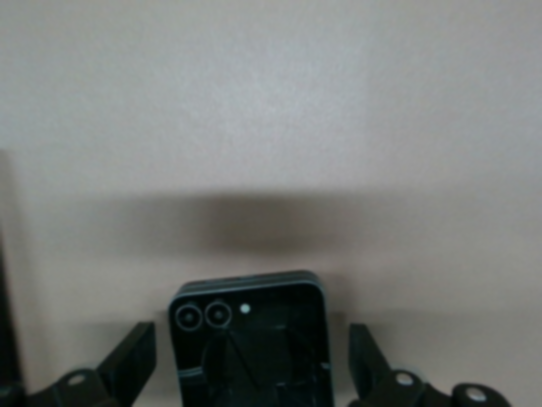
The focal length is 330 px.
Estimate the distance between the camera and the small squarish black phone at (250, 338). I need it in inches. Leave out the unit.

5.6

